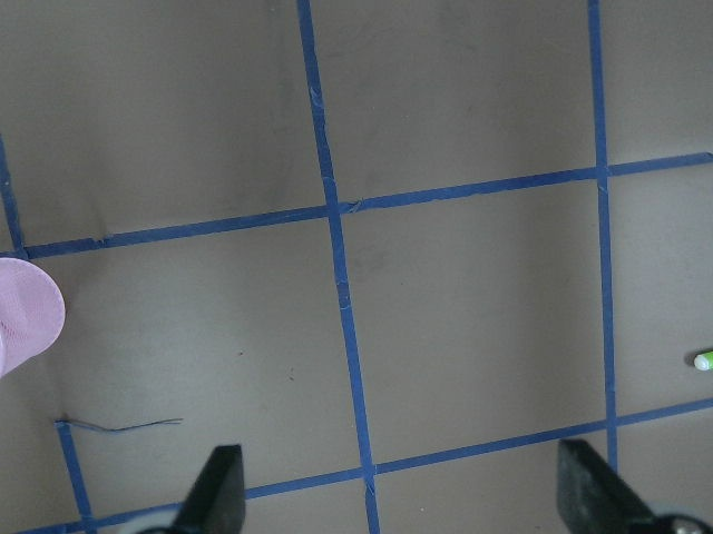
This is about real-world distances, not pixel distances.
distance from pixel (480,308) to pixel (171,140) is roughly 294mm
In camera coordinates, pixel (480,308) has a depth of 461mm.
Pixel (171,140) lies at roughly 404mm from the camera.
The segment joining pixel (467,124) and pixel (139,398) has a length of 358mm.
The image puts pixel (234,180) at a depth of 415mm.
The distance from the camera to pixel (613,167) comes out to 453mm.
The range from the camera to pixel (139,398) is 436mm.
